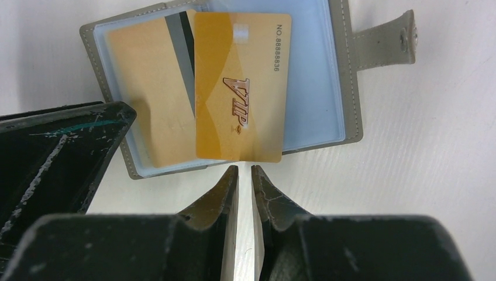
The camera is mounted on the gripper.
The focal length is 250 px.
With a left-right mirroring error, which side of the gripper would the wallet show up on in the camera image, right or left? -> left
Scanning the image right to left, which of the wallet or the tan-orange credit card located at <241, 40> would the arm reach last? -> the tan-orange credit card
